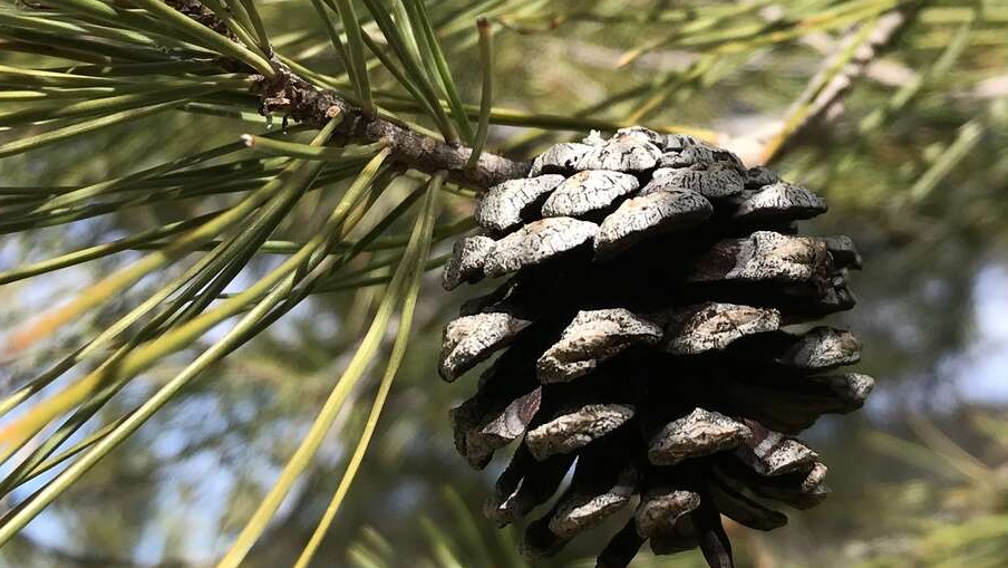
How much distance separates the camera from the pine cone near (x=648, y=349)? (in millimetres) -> 269 millimetres
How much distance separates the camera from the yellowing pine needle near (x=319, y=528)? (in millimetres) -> 225 millimetres
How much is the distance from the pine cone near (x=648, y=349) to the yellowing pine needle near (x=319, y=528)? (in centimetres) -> 6.2 centimetres
